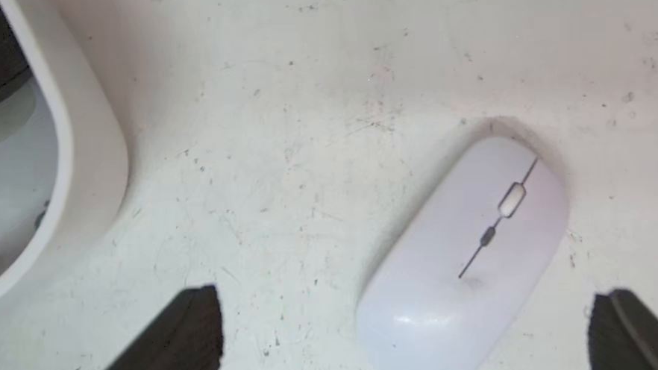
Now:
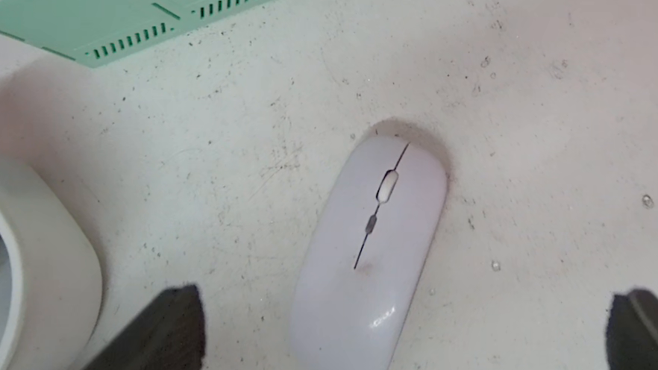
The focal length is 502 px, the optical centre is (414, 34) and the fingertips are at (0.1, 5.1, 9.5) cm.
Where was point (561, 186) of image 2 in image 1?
out of view
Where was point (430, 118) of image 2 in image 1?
[554, 134]
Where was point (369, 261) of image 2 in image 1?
[478, 275]
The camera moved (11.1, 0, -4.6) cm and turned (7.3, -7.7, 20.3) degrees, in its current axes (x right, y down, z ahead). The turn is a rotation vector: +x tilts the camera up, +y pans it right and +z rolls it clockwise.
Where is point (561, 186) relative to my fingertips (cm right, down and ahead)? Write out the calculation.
Match in image 1: out of view, so can't triangulate
Depth by eye ~ 25.3 cm
Right of the camera ~ 7.4 cm
Down from the camera ~ 7.2 cm
From the fingertips = (right, down, depth) - fingertips = (7.4, 7.2, 25.3) - (0.1, 5.1, 9.5) = (7.3, 2.1, 15.8) cm
Between the fingers? no
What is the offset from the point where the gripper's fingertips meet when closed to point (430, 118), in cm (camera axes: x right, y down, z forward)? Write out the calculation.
Match in image 1: (554, 134)
Lens distortion: small
Without the rotation = (554, 134) rotated by (-7.3, 7.7, -20.3) degrees = (675, 136)
Disparity in x = 675 - 430 = 245 px
Pixels from centre = 675 - 414 = 261 px
Depth = (focal length * move right - pixels from centre * move ahead) / disparity = (502 * 11.1 - 261 * (-4.6)) / 245 = (5572.2 - (-1200.6)) / 245 = 6772.8 / 245 = 27.6 cm
Right of the camera ~ 0.8 cm
Down from the camera ~ 4.3 cm
From the fingertips = (right, down, depth) - fingertips = (0.8, 4.3, 27.6) - (0.1, 5.1, 9.5) = (0.7, -0.8, 18.1) cm
Between the fingers? no
